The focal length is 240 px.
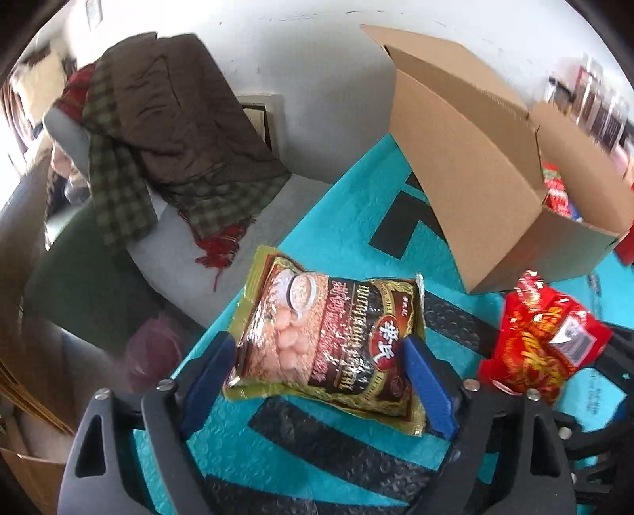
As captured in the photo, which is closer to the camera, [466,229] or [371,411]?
[371,411]

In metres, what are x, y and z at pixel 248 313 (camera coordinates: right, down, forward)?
(-0.034, 0.023, 0.117)

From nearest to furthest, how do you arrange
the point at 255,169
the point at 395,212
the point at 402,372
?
the point at 402,372 < the point at 395,212 < the point at 255,169

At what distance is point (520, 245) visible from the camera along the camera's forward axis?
3.77 inches

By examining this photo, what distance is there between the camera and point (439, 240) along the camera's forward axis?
17.1cm

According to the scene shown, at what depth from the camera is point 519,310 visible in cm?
10.4

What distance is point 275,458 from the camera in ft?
0.311

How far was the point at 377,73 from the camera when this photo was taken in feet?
1.418

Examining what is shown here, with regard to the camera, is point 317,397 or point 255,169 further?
point 255,169

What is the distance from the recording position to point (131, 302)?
642mm

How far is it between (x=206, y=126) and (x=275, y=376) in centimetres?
62.6

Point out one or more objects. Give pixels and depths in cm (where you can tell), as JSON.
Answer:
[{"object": "brown quilted coat", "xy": [178, 103], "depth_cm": 40.1}, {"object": "gold cereal bag", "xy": [328, 336], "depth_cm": 10.5}, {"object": "pale recessed panel", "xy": [260, 114], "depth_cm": 66.1}, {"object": "white plaster wall", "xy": [325, 50]}, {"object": "grey armchair", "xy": [167, 221], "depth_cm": 49.2}]

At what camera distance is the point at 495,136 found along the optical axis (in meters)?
0.089

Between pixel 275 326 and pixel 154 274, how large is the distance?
49.9cm

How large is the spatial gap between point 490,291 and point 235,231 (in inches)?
20.59

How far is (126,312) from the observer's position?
627 mm

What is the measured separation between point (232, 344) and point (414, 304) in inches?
3.53

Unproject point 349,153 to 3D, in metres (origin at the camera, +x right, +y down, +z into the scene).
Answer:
(0.100, -0.348, 0.680)
